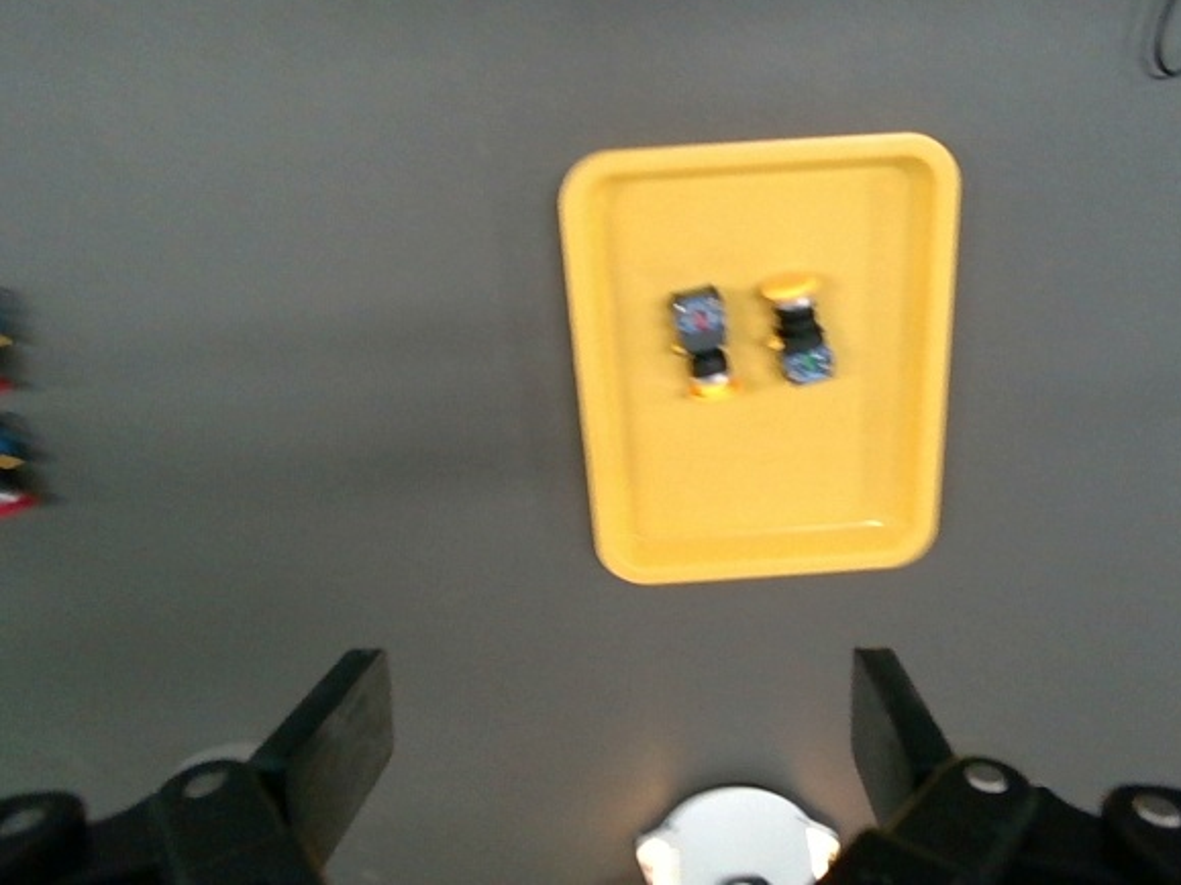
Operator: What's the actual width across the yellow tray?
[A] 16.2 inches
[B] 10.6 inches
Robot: B
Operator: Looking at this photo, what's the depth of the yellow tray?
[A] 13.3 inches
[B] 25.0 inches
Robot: B
